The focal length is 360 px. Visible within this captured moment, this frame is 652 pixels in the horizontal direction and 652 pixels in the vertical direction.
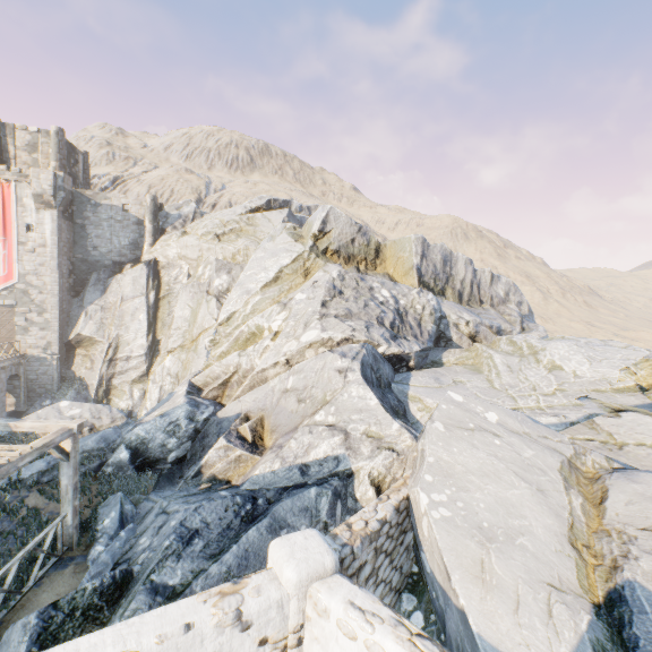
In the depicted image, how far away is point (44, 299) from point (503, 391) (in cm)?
3490

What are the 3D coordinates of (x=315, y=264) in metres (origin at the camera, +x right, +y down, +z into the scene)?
(-0.65, -3.94, 23.52)

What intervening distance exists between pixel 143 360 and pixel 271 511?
26318mm

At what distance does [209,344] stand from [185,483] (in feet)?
43.6

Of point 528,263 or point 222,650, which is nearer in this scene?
point 222,650

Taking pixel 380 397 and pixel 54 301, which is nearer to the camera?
pixel 380 397

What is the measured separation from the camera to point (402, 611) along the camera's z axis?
626 centimetres

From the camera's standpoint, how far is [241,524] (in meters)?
6.95

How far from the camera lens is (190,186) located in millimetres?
72044

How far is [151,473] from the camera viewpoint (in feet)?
39.9

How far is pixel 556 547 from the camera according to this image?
4.85 meters

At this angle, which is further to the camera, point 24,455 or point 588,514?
point 24,455

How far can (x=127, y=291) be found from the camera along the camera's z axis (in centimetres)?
3231

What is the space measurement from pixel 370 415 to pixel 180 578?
5023 millimetres

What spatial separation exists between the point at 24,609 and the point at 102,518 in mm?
2661

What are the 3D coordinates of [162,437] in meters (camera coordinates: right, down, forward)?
(-5.65, 3.88, 12.65)

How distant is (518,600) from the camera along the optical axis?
4257 millimetres

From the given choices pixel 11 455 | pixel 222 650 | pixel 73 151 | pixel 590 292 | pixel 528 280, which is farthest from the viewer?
pixel 590 292

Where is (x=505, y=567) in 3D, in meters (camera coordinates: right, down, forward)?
(2.40, 3.23, 4.64)

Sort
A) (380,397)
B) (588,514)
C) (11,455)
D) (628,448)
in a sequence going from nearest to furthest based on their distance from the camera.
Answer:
(588,514), (11,455), (628,448), (380,397)

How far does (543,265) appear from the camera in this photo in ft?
245

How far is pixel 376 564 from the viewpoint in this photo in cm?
544

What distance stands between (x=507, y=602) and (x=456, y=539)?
0.93 m
